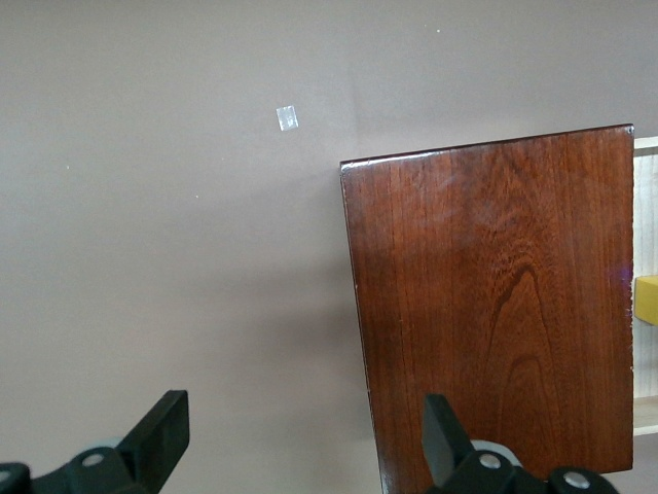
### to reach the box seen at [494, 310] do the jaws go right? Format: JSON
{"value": true}

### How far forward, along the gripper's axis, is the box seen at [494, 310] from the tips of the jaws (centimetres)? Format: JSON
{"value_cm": 20}

